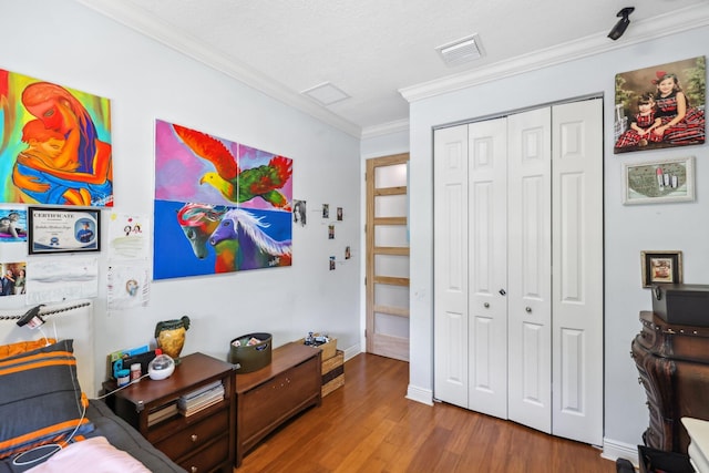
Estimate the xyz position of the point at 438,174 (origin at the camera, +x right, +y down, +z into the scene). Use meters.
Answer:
(0.72, -0.54, 2.70)

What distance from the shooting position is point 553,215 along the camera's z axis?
2.24m

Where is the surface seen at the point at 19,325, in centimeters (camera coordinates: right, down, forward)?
(-146, 39, 136)

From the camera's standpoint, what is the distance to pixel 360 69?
97.4 inches

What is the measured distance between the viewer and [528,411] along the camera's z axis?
231 cm

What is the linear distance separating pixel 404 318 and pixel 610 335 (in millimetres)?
1961

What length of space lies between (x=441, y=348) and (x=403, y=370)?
87cm

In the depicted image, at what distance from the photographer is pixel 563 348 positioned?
7.20 ft

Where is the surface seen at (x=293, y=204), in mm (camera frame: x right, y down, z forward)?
(-586, -306, 2971)

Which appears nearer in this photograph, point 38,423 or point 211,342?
point 38,423

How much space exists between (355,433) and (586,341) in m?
1.74

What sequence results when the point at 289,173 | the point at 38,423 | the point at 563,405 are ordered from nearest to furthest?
1. the point at 38,423
2. the point at 563,405
3. the point at 289,173

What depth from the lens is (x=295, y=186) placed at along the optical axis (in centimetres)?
300

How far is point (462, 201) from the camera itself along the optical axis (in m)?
2.59

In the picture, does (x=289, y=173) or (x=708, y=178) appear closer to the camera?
(x=708, y=178)

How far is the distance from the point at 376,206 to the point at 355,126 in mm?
984

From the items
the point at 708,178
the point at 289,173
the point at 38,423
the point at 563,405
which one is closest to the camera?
the point at 38,423

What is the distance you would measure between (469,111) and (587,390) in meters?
2.21

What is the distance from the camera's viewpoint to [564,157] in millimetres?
2195

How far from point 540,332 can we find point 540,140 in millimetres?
1411

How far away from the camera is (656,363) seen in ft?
4.93

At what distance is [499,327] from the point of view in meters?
2.44

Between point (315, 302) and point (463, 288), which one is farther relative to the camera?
point (315, 302)
